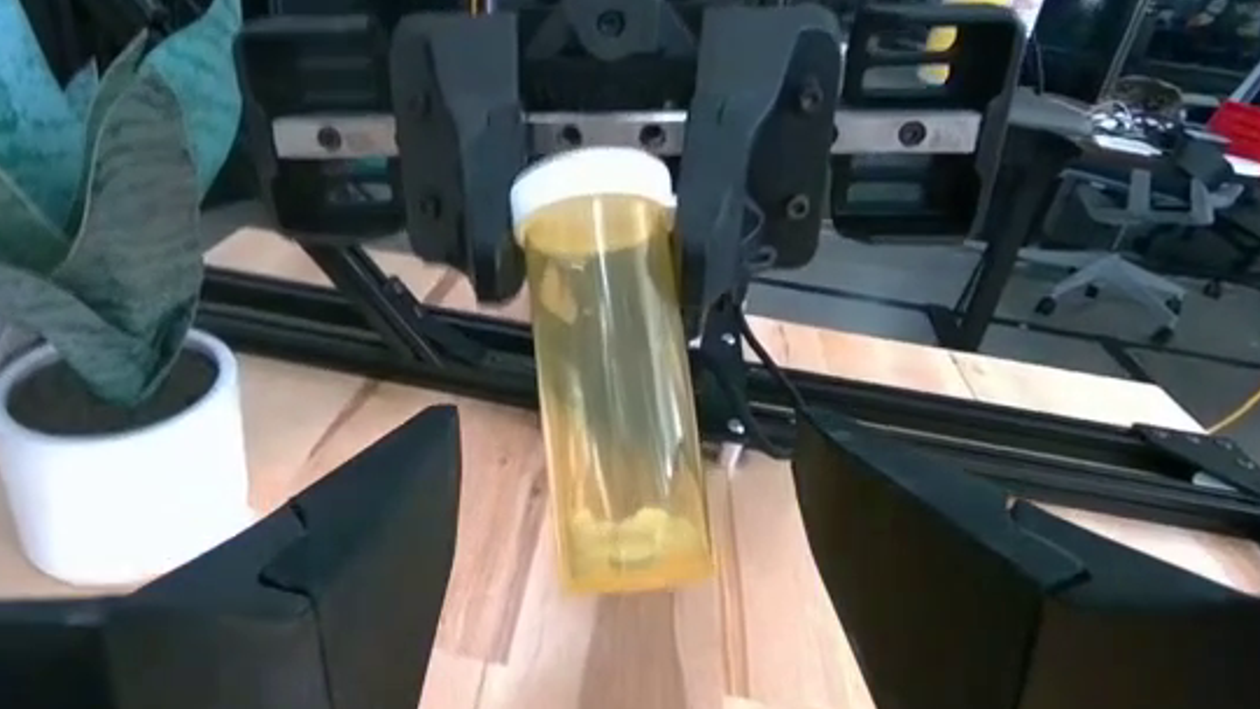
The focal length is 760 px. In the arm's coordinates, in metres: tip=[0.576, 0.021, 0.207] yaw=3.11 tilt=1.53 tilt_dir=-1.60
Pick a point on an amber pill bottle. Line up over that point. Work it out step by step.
Amber pill bottle: at (612, 383)
Spot straight below the gripper: (641, 431)
Error right in the picture ≈ -0.004 m
Error up in the picture ≈ 0.005 m
Picture right, in the arm's axes = (cos(yaw), sin(yaw)) = (cos(3.11), sin(3.11)) = (-1.000, 0.032)
Picture up, in the arm's axes = (-sin(yaw), cos(yaw)) = (-0.032, -1.000)
Move = error right * picture right + error up * picture up = -0.004 * (-1.000, 0.032) + 0.005 * (-0.032, -1.000) = (0.004, -0.005) m
New position = tip + move = (0.576, 0.021) + (0.004, -0.005) = (0.580, 0.016) m
Distance to move = sqrt(0.004^2 + (-0.005)^2) = 0.006 m
Lined up already (within 0.02 m)? 0.006 < 0.02, so yes
